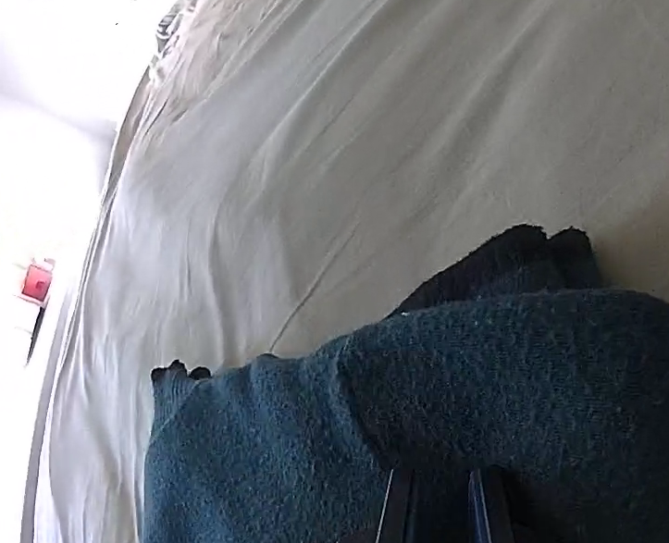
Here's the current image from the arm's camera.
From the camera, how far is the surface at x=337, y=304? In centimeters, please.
about 26.3 cm

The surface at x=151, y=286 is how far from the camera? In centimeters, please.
about 56.0 cm

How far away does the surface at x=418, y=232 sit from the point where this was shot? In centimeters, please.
about 23.3 cm

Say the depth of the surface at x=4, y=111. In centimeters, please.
about 199.6 cm

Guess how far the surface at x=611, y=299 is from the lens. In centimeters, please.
about 11.6 cm

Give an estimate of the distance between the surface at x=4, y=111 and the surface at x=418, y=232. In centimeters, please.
about 234.3 cm

